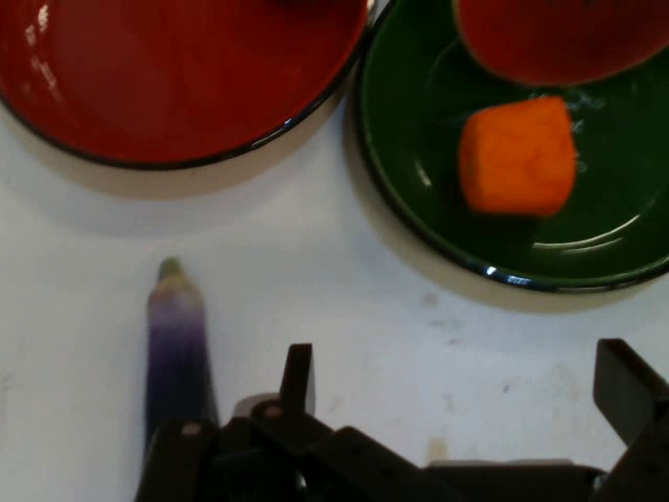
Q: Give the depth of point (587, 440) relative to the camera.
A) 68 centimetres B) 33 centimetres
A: B
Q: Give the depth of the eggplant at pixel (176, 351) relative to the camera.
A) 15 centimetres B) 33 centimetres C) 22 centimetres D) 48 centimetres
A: B
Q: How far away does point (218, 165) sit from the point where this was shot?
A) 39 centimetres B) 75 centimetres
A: A
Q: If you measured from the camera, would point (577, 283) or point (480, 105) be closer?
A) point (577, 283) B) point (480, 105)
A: A
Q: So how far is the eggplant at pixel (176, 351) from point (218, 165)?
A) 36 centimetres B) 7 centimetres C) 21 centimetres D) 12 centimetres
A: D
